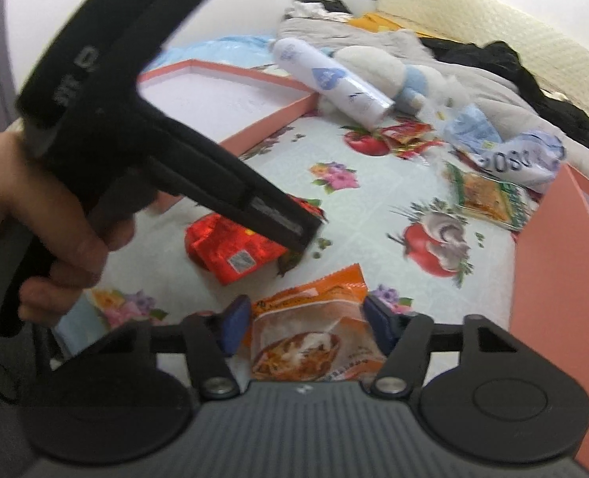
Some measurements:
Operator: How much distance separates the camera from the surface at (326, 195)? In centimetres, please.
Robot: 29.2 centimetres
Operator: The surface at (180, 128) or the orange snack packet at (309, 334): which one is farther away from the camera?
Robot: the orange snack packet at (309, 334)
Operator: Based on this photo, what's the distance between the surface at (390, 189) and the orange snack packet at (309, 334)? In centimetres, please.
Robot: 23.7 centimetres
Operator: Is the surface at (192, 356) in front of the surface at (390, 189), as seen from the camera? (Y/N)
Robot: Y
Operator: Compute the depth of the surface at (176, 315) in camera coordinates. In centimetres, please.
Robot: 18.3 centimetres
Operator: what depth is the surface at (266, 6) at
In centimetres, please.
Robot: 141.9 centimetres
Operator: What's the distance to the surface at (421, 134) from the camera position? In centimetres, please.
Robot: 38.3 centimetres
